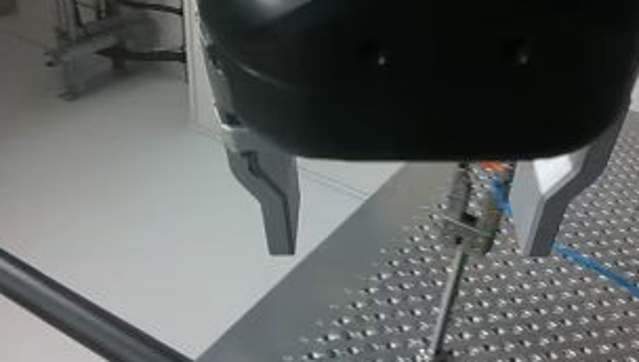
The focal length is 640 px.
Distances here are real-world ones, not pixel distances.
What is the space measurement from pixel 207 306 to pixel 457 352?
3.421 feet

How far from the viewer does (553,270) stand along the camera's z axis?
1.735ft

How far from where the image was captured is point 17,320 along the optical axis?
4.503 feet

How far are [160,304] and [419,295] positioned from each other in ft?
3.394

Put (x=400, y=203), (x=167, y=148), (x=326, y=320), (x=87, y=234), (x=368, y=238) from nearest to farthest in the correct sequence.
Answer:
(x=326, y=320), (x=368, y=238), (x=400, y=203), (x=87, y=234), (x=167, y=148)

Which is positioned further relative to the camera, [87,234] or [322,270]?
[87,234]

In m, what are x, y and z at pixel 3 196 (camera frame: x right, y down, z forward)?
(-0.807, 0.042, 1.696)

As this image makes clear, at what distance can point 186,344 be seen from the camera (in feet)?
4.381

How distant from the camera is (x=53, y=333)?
53.05 inches

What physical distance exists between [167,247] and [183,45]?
2.814 ft

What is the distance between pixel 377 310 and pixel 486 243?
13.5 cm

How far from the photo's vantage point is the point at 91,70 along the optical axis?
2.228m

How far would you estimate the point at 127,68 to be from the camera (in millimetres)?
2309

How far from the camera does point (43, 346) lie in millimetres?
1325

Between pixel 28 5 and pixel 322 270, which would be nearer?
pixel 322 270

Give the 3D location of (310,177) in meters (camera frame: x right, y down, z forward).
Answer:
(-0.027, -0.009, 1.821)

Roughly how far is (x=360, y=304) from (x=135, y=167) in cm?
145.6

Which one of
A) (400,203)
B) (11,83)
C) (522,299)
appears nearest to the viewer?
(522,299)

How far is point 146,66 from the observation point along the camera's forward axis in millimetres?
2339

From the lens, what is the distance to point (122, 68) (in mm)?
2306

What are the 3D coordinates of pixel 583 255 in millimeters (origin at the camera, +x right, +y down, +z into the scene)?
(231, 65, 546)

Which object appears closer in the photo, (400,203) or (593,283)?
(593,283)

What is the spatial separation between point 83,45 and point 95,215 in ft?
2.087
